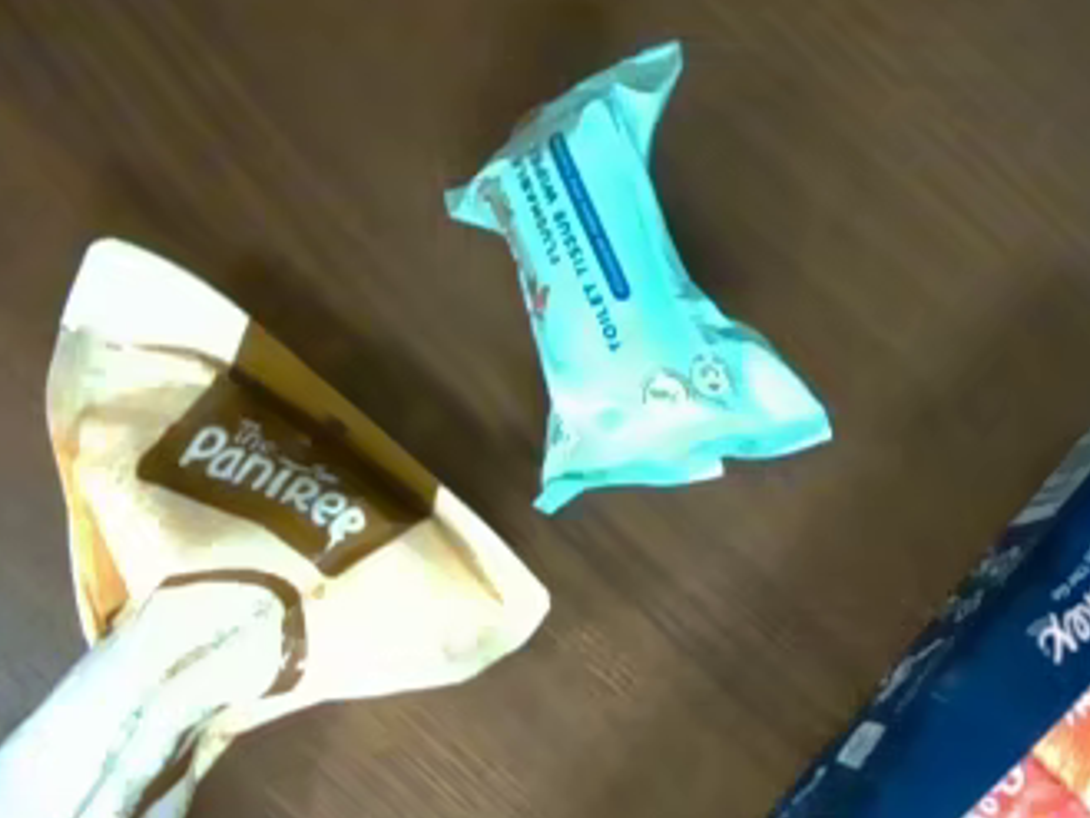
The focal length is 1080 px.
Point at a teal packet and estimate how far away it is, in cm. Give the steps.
Location: (677, 395)
Edge pixels: (541, 106), (690, 482)
Size in the image = sqrt((690 - 541)**2 + (482 - 106)**2) = 404 px
True size ~ 11.1 cm
Distance = focal length * true size / size in the image = 1080 * 11.1 / 404 = 29.7 cm
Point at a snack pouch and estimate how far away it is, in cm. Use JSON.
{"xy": [296, 577], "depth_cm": 27.1}
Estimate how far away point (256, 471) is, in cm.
27.6
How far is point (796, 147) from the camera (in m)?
0.349
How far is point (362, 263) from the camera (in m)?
0.324
